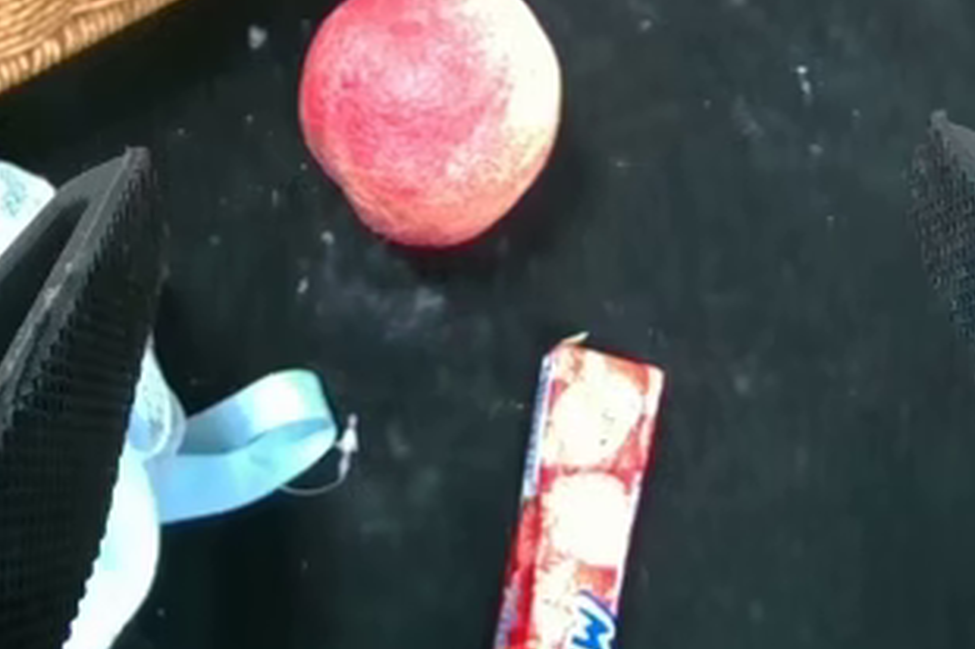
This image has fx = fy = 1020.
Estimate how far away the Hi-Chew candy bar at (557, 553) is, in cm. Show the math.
Actual span ≈ 2.7 cm
Edge pixels: (511, 546), (622, 564)
Span in the image = sqrt((622 - 511)^2 + (564 - 546)^2) = 112 px
Distance from the camera = focal length * actual span / span in the image = 1020 * 2.7 / 112 = 24.6 cm
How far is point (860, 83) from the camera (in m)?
0.34
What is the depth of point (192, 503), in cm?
24.5
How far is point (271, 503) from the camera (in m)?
0.25
